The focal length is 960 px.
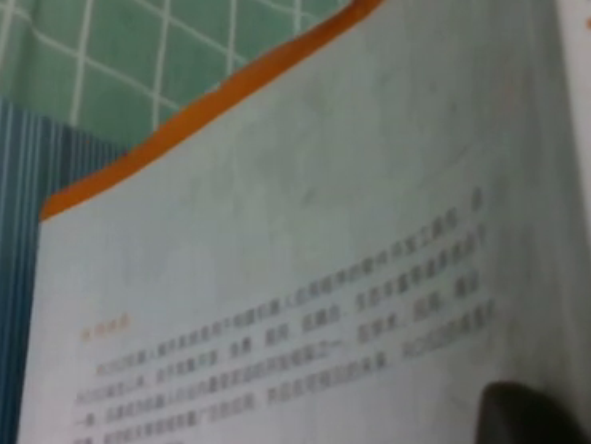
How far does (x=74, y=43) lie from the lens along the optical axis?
0.433 meters

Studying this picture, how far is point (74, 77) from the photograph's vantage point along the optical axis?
42.4 centimetres

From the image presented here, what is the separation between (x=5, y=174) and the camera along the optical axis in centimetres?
35.8

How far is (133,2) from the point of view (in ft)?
1.554

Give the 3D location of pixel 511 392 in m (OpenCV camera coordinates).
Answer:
(0.024, 0.019, 0.112)

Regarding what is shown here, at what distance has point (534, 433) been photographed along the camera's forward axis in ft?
0.330

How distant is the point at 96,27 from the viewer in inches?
17.62

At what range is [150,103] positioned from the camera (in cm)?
45.4

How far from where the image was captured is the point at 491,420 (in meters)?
0.110

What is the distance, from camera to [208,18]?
512 mm
